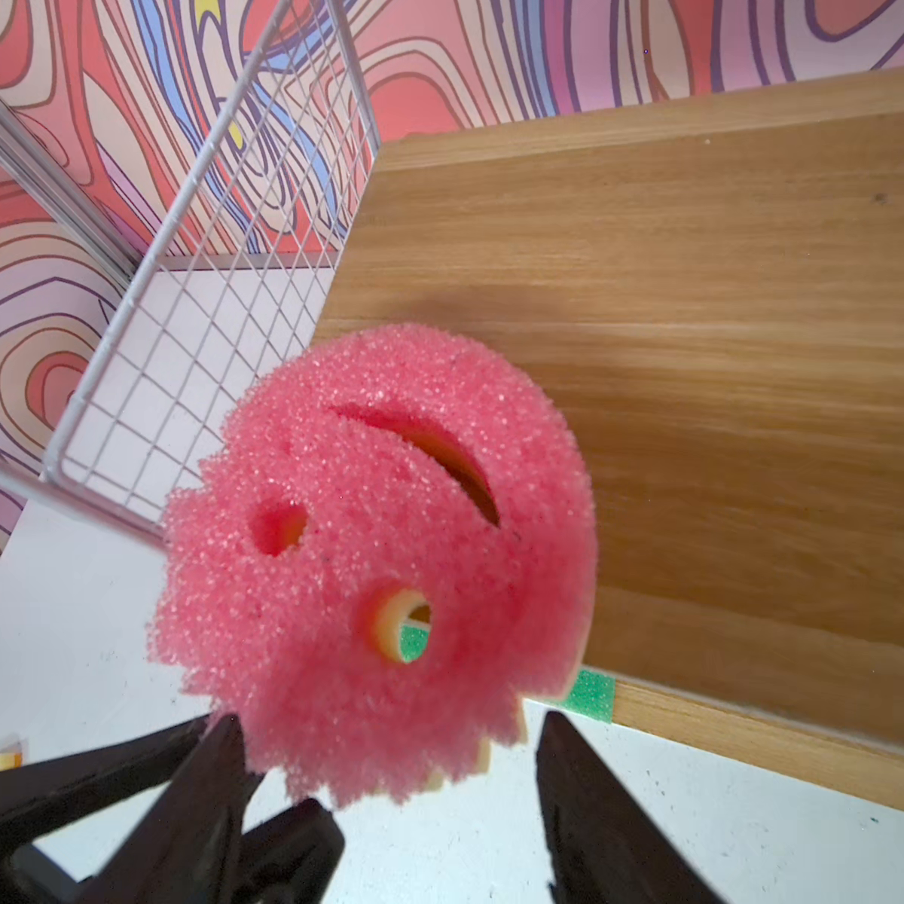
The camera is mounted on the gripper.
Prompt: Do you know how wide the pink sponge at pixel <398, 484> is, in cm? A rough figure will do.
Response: 9 cm

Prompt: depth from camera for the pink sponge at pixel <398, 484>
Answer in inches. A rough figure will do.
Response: 5 in

